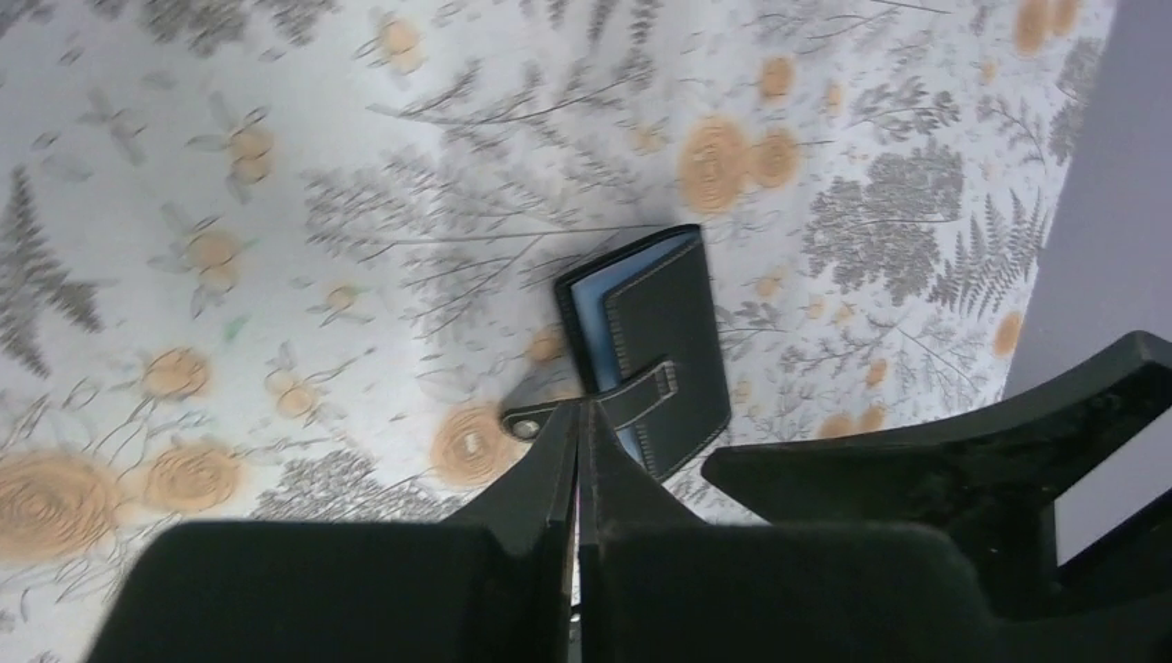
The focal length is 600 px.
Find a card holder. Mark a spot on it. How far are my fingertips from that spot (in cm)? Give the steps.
Where the fingertips would meet: pixel (580, 412), depth ≈ 14.9 cm
Card holder: pixel (636, 311), depth ≈ 25.0 cm
Ahead = object depth - fingertip depth = 25.0 - 14.9 = 10.1 cm
Right of the fingertips ≈ 2.2 cm
Down from the fingertips ≈ -3.0 cm
Straight-line distance = √(ahead² + right² + down²) = √(10.1² + 2.2² + (-3.0)²) = 10.8 cm
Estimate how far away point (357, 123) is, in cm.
20.4
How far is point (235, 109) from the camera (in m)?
0.185
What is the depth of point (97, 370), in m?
0.186
